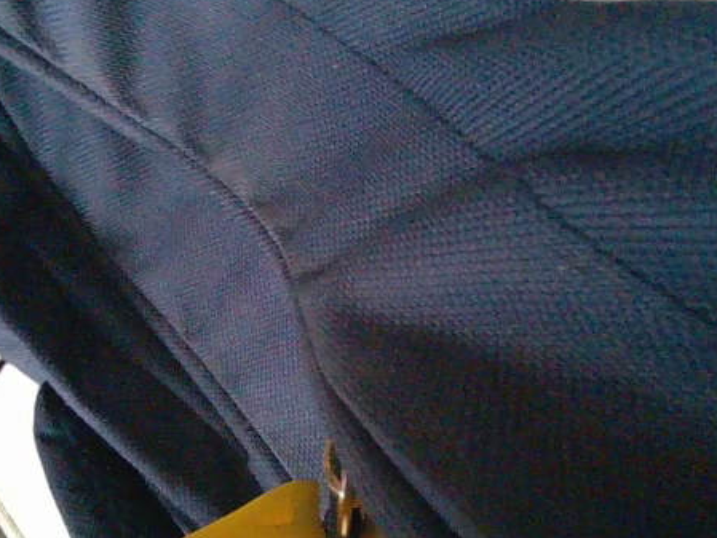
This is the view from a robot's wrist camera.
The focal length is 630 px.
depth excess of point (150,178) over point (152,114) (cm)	2.4
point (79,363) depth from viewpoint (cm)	17.7
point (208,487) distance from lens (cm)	17.2
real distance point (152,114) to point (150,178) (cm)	2.8
